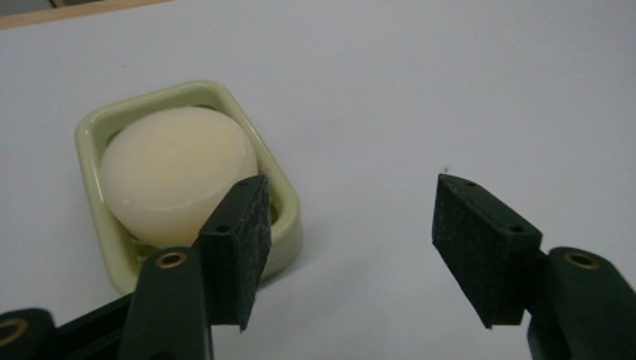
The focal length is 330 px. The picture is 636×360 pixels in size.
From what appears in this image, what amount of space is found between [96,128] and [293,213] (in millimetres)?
121

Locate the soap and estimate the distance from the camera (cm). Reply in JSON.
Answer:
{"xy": [177, 170], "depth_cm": 13.9}

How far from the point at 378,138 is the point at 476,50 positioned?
0.159 meters

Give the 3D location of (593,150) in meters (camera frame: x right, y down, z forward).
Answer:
(0.198, -0.021, 0.232)

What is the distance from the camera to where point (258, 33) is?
0.958ft

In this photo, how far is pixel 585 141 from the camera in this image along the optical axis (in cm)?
23.7

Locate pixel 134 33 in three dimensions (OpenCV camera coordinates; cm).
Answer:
(-16.0, -12.7, 28.1)

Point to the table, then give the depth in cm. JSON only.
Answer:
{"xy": [465, 90], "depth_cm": 26.3}

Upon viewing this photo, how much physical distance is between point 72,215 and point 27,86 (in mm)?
129

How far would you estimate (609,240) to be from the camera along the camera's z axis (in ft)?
0.616

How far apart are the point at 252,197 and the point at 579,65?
0.351 meters

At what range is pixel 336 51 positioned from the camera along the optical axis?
283 mm

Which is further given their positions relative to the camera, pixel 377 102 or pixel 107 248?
pixel 377 102

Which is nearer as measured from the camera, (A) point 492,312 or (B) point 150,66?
(A) point 492,312

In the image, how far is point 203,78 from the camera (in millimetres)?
251

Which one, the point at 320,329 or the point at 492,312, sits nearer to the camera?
the point at 492,312

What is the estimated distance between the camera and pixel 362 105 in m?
0.244

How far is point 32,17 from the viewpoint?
298 millimetres

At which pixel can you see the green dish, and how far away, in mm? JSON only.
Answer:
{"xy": [291, 215], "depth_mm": 148}

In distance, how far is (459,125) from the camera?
23.8 cm
